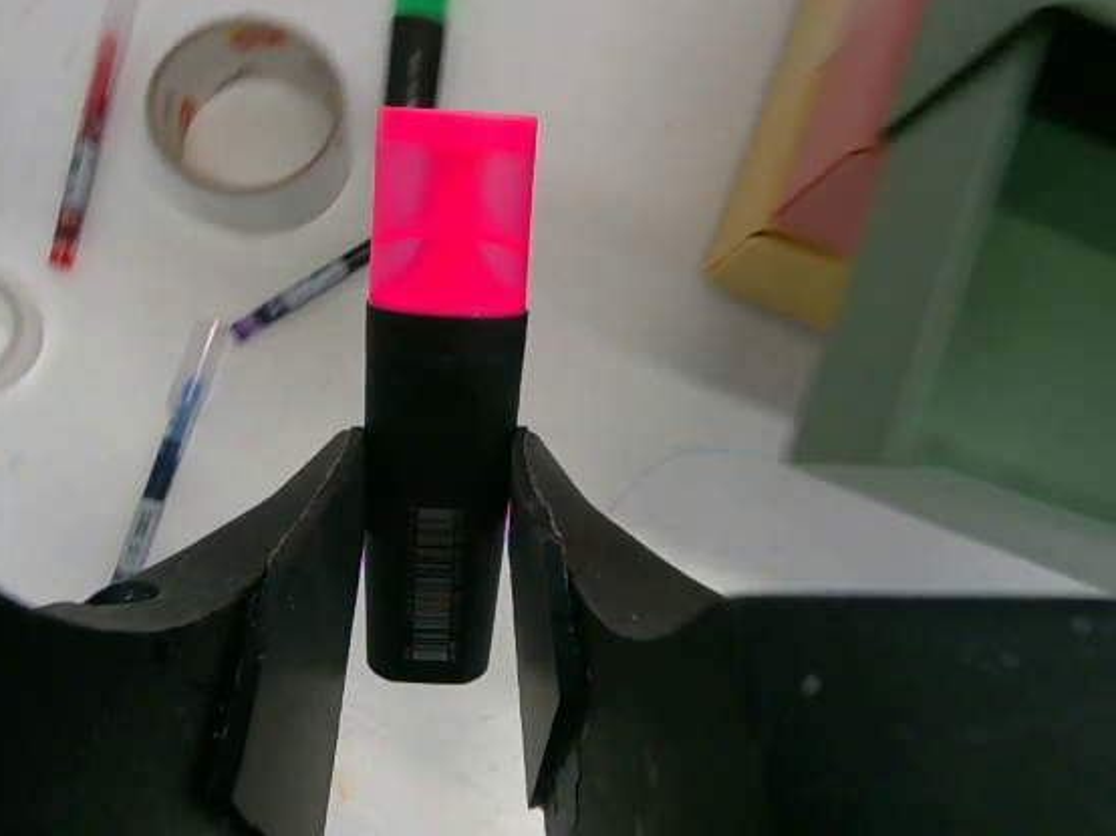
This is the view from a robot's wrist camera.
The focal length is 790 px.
the pink-capped highlighter located at (456, 170) width (real) (metres): 0.026
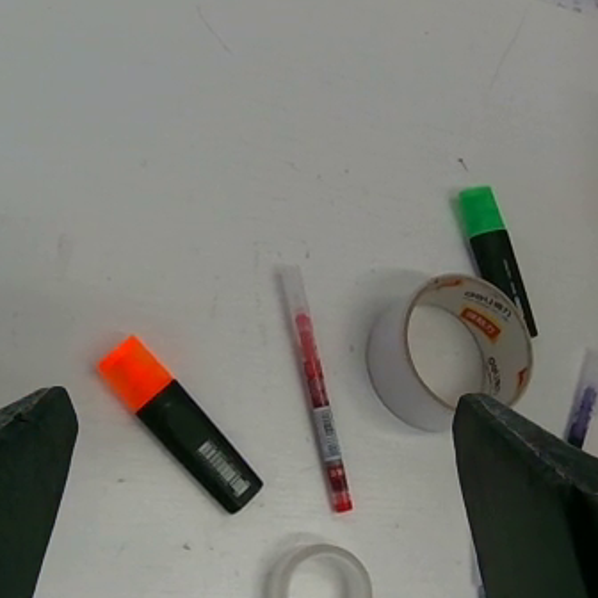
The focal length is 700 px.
the orange-capped highlighter located at (146, 388) width (real) (metres): 0.025
